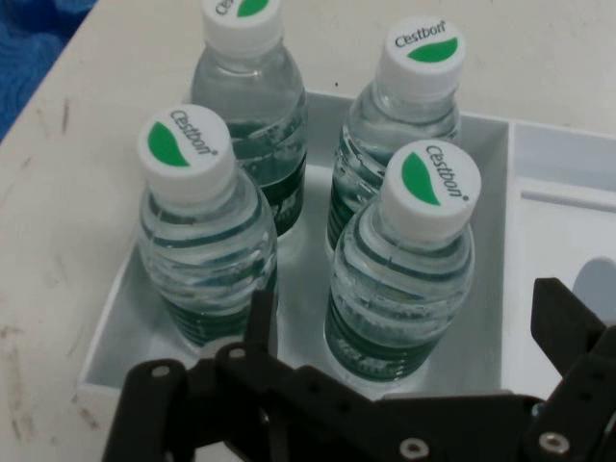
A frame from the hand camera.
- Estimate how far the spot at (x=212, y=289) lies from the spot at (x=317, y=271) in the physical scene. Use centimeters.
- Approximately 14.1 centimeters.
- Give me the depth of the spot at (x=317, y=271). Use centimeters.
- Depth: 37.6 centimeters.
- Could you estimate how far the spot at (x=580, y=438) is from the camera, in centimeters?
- Its depth is about 9.5 centimeters.
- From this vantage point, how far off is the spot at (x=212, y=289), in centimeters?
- It's roughly 24.2 centimeters from the lens.
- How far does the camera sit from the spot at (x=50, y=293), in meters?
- The camera is 0.369 meters from the spot at (x=50, y=293).
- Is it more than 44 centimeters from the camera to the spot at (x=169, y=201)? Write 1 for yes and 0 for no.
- 0
